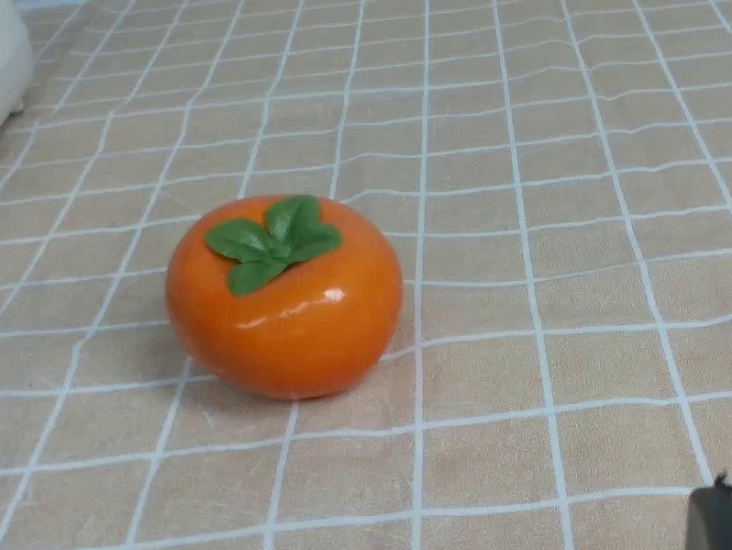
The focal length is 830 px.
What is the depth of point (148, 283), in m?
0.387
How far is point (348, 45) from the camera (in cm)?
55.7
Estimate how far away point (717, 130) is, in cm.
42.9
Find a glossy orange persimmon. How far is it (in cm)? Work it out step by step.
Position in the image: (292, 338)
Opposite edges: (166, 297), (401, 297)
Size in pixels = 401 - 166 = 235 px
Physical size ≈ 8.3 cm
Depth = focal length × physical size / size in pixels = 830 × 8.3 / 235 = 29.3 cm
